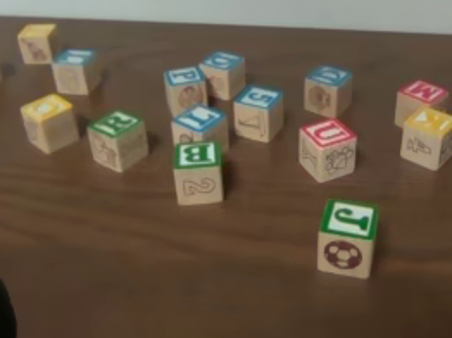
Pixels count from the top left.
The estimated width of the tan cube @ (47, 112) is 4 cm.
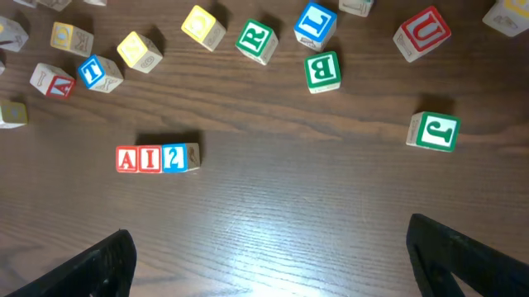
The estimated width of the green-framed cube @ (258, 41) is 4 cm.
